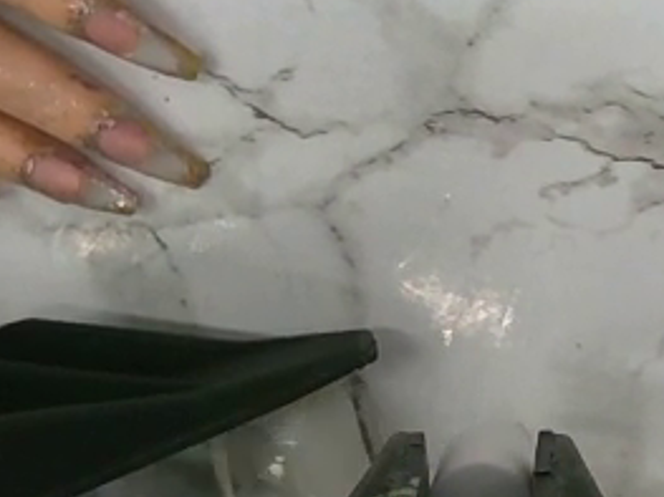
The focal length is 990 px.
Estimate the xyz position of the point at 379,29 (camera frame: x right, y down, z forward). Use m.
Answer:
(0.010, -0.044, 0.206)

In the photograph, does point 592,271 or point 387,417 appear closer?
point 592,271

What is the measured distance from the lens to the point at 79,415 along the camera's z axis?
179mm

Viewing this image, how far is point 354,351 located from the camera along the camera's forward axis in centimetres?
20.4

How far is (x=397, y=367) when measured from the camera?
0.220 metres

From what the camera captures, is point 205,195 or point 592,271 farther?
point 205,195

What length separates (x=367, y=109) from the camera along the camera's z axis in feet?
0.691

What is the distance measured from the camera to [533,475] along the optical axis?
5.13 inches

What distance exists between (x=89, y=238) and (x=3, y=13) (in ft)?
0.166

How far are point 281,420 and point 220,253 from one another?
39 millimetres

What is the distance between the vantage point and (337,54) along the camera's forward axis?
211 millimetres

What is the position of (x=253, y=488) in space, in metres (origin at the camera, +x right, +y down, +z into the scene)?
(-0.018, 0.056, 0.234)

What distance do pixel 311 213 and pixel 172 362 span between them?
4.3cm

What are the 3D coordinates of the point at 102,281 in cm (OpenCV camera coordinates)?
(-5.1, 0.8, 24.1)

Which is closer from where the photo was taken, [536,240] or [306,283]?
[536,240]

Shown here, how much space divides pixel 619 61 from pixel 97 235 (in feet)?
0.404

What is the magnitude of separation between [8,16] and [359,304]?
9.6 cm

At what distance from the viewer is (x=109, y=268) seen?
9.44 inches

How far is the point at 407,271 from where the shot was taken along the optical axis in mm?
214

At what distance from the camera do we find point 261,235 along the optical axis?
22.5 centimetres
